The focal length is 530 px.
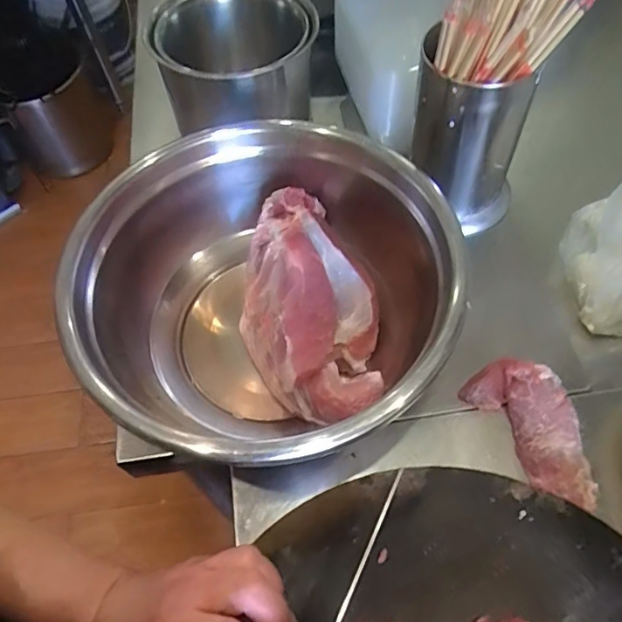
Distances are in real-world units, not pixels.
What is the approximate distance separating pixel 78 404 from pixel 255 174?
0.951 meters

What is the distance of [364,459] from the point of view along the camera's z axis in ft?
1.365

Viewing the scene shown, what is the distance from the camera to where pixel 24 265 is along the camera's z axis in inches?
52.19

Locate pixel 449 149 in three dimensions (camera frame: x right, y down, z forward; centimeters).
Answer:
(12.7, -14.8, 48.2)

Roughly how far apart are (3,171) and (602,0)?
148.2 cm

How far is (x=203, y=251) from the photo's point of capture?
0.496m

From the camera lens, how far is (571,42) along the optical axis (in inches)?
49.13

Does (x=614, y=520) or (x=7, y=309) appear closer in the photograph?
(x=614, y=520)

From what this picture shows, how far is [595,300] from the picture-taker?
1.621 feet

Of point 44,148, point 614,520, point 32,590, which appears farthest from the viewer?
point 44,148

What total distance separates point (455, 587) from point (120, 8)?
1893 millimetres

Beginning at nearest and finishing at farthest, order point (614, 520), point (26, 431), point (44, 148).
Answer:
point (614, 520) < point (26, 431) < point (44, 148)

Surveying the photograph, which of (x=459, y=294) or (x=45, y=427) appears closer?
(x=459, y=294)

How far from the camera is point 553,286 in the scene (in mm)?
566

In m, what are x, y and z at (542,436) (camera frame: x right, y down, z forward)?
(0.177, 0.096, 0.402)

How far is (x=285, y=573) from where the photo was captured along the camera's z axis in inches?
13.37

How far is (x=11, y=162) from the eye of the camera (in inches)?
52.83

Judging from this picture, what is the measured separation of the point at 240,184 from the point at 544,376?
308mm

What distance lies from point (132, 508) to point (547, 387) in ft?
2.971

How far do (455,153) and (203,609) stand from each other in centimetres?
41.0

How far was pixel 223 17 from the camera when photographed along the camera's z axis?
605 mm

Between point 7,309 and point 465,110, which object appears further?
point 7,309

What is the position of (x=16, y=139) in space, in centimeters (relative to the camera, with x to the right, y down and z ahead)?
(-71.4, -41.6, 127.4)
